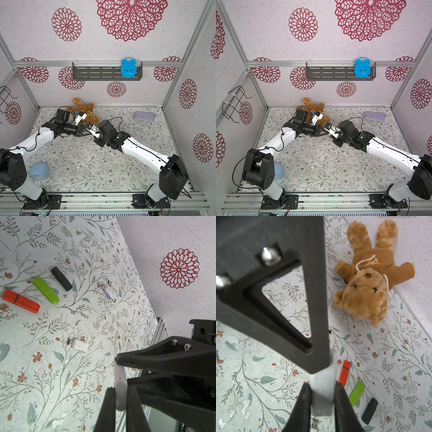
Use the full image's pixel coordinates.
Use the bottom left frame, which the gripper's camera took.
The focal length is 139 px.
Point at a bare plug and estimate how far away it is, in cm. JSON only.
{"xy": [78, 344], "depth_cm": 30.8}
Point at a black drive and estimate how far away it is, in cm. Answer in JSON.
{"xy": [61, 278], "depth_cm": 30.1}
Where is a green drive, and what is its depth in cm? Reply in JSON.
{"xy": [45, 290], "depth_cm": 26.9}
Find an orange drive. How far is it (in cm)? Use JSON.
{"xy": [21, 301], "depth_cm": 23.6}
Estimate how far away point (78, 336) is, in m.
0.314
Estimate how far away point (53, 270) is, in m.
0.292
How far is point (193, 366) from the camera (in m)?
0.104
